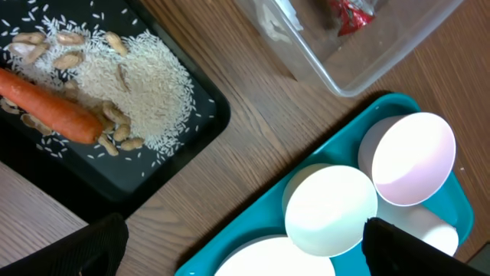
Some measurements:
Operator: Gripper-to-red wrapper alignment offset, please. Measure in inches.
Robot: right: 4.1, then up: 3.0
Operator: Looking at the gripper, is the carrot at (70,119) off to its left or its right?
Robot: left
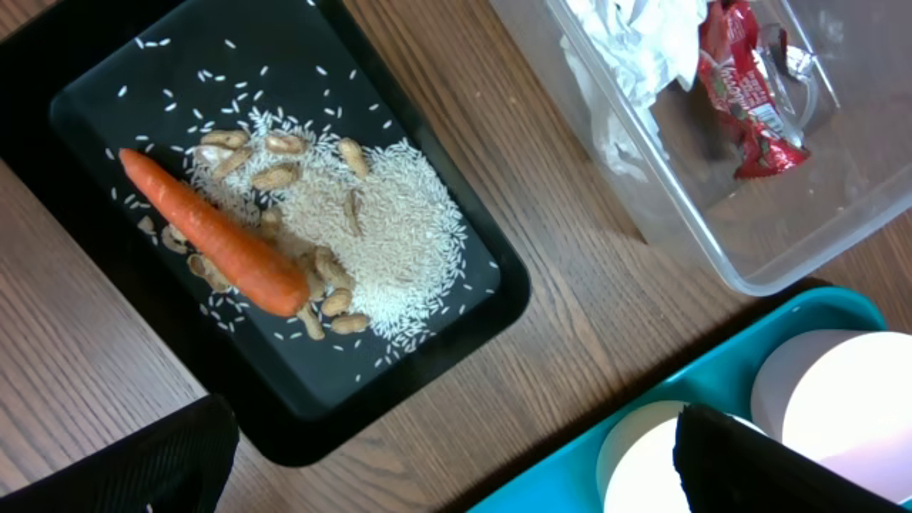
Operator: Gripper-to-red wrapper alignment offset, please. Measure in inches.
Robot: right: 6.0, then up: 2.0
Operator: Looking at the gripper, is the carrot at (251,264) off to its left or its right?
Robot: left
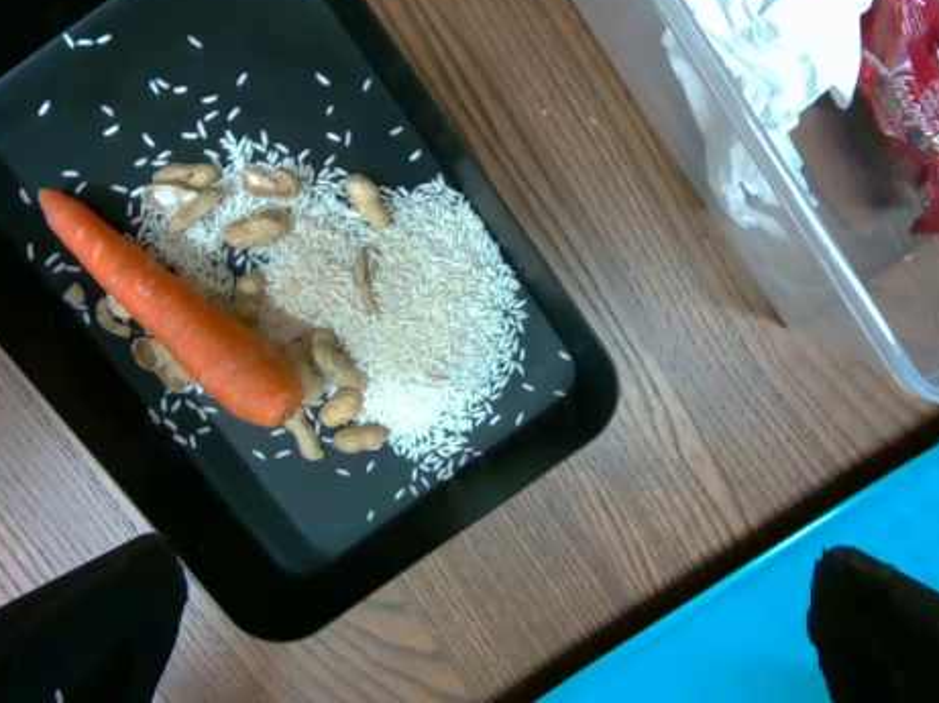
Operator: Gripper-to-black tray at (286,587) alignment offset, please. Measure in inches.
Robot: left: 3.9, then down: 6.5
Operator: Looking at the gripper, is the red wrapper off to its left or its right?
Robot: right
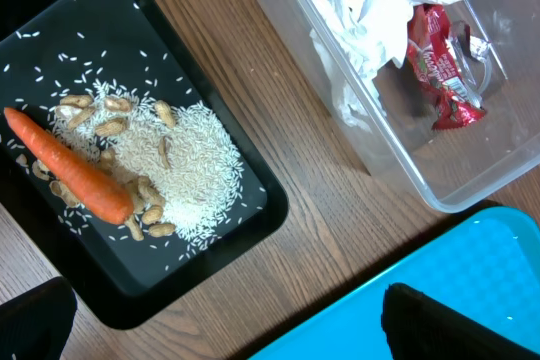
Operator: Gripper-to-black tray at (123,299) alignment offset, please. Measure in inches.
Robot: left: 4.0, then down: 6.4
Operator: Looking at the gripper, is the red wrapper off to its left or its right?
Robot: right
